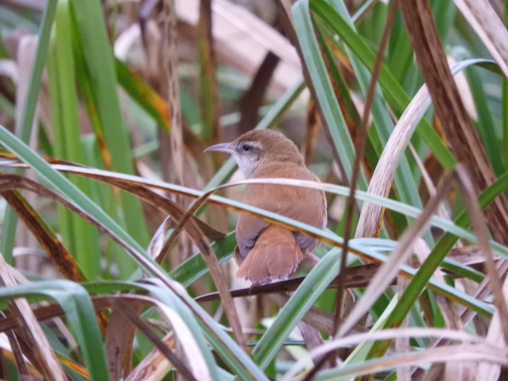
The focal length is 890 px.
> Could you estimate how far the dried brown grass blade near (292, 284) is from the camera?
About 56.6 centimeters.
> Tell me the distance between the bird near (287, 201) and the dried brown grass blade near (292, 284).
Estimated: 19.4 centimeters.
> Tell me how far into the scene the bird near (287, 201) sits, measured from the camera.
75.3 centimeters or so.
